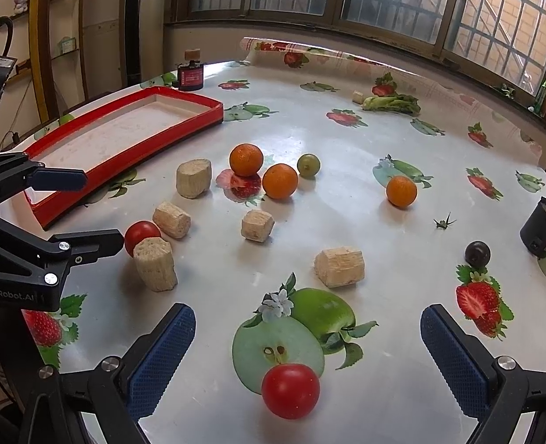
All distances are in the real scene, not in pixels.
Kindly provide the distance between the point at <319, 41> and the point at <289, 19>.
312 millimetres.

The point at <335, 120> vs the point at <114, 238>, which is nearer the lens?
The point at <114, 238>.

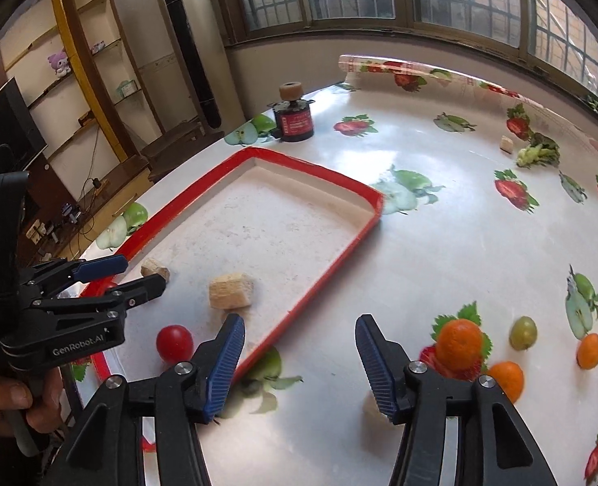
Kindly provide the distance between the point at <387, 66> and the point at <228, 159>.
369 millimetres.

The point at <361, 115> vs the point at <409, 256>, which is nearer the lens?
The point at <409, 256>.

